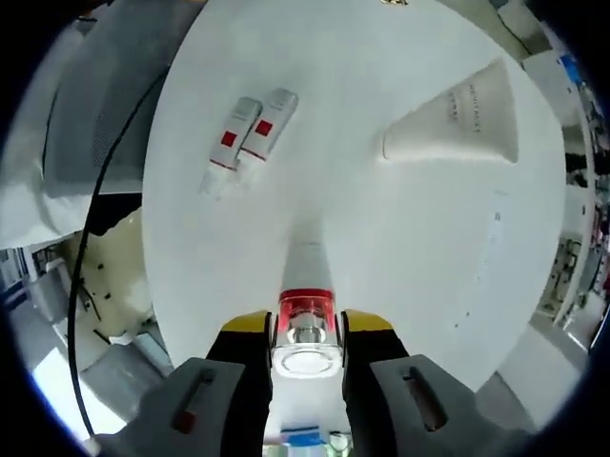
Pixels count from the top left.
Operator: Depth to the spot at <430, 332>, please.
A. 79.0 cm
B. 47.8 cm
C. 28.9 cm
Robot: C
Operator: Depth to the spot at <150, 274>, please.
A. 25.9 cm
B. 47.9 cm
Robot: A
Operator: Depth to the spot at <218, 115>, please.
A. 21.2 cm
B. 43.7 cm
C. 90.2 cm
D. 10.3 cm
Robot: A
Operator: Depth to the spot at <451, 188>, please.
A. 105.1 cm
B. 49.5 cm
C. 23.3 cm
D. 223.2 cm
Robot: C
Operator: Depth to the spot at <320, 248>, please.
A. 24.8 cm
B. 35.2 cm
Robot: A
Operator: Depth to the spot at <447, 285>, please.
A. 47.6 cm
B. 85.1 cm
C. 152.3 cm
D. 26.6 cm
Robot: D
